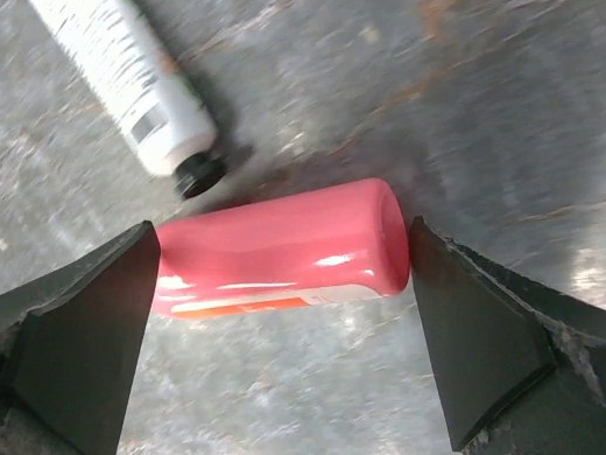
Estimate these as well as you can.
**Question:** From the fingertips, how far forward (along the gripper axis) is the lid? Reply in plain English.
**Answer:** That'd be 2.0 centimetres.

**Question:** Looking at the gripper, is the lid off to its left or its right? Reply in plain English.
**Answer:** Left, judging by the image.

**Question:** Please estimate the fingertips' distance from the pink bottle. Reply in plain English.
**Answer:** The pink bottle is 1.6 centimetres away.

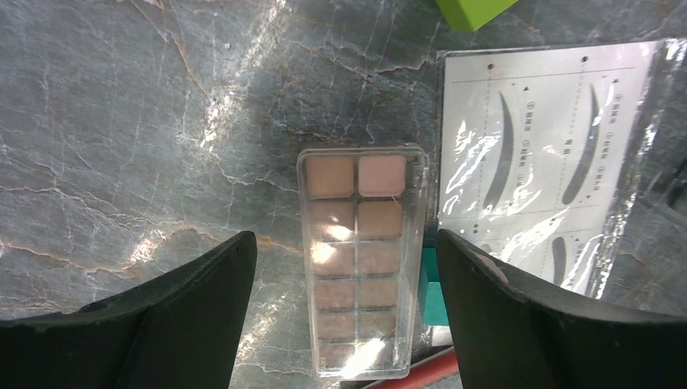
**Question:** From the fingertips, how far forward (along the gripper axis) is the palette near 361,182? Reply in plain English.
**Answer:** That'd be 1.7 centimetres.

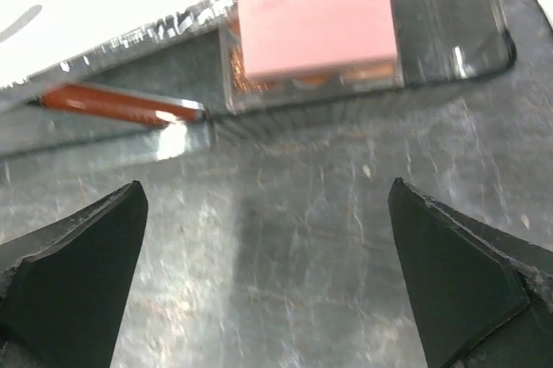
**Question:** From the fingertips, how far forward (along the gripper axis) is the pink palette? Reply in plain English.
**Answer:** That'd be 4.0 centimetres.

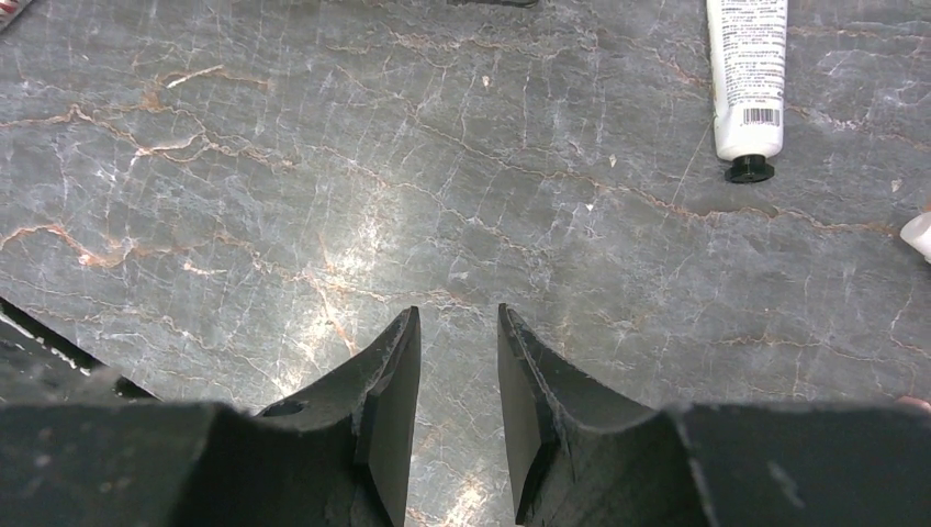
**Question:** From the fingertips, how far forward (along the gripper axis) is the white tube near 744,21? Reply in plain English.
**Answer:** That'd be 13.2 centimetres.

